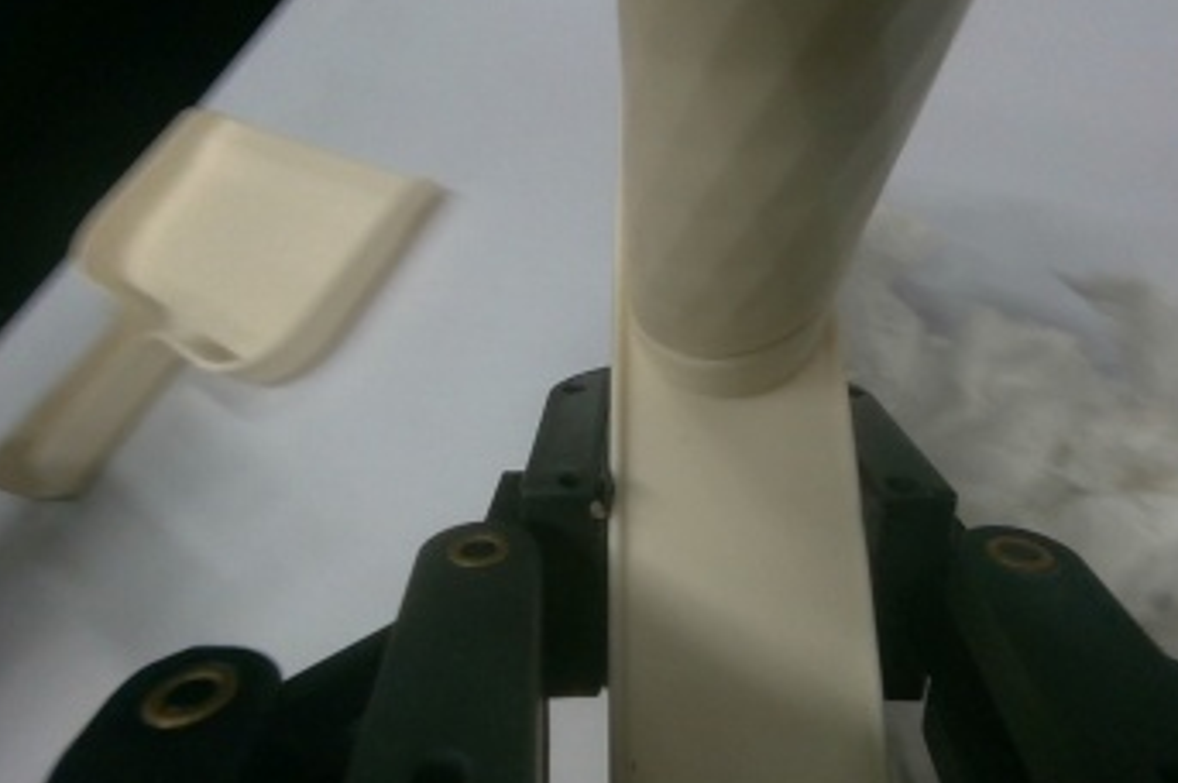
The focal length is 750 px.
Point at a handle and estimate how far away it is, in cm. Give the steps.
Pixel: (42, 465)
Endpoints: (15, 494), (158, 341)
Size in pixels = √((158 − 15)² + (494 − 341)²) = 209 px
Real size ≈ 7.7 cm
Distance = focal length × real size ÷ size in pixels = 750 × 7.7 ÷ 209 = 27.6 cm
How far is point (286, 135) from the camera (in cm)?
35.2
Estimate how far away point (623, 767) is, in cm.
6.7
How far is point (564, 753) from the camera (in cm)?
17.8
